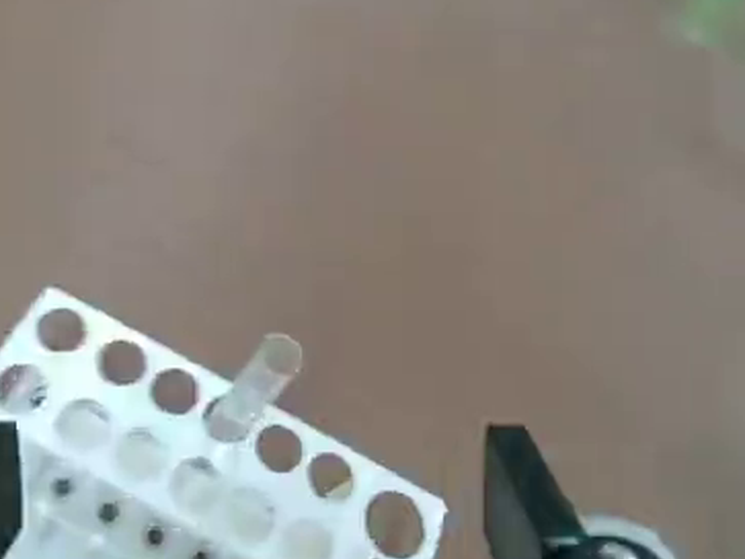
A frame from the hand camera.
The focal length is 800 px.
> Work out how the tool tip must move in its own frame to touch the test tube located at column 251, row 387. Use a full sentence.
Move the gripper 1.5 cm to the left, 6.2 cm down and 17.7 cm forward.
